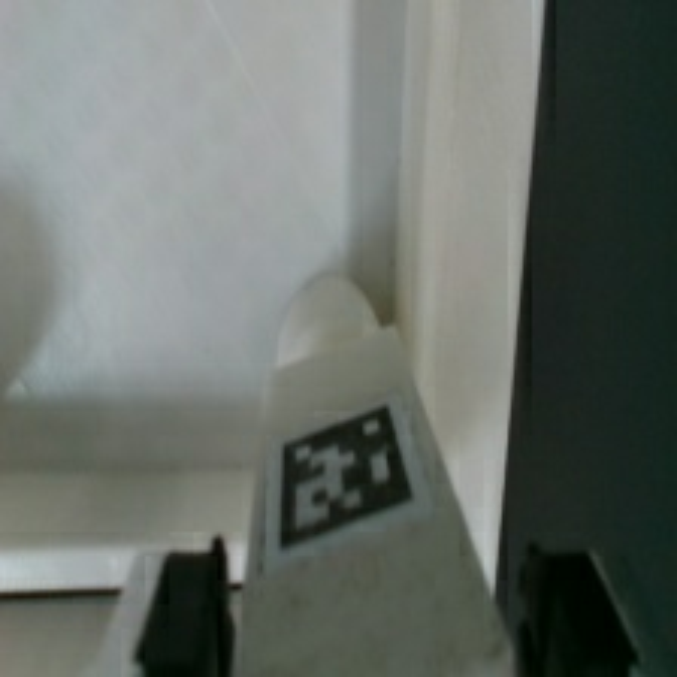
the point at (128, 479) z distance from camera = 5.4 in
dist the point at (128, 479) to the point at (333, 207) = 2.9 in
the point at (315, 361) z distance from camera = 4.0 in
